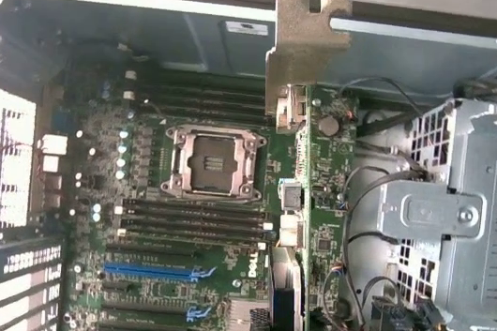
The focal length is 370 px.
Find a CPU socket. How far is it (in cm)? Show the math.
Pixel: (212, 157)
Endpoints: (173, 160), (254, 167)
Size in the image = sqrt((254 - 173)^2 + (167 - 160)^2) = 81 px
Actual size ≈ 8.3 cm
Depth = focal length * actual size / size in the image = 370 * 8.3 / 81 = 37.9 cm
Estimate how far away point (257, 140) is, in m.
0.378
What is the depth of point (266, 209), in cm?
38.4
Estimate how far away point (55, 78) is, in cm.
34.9
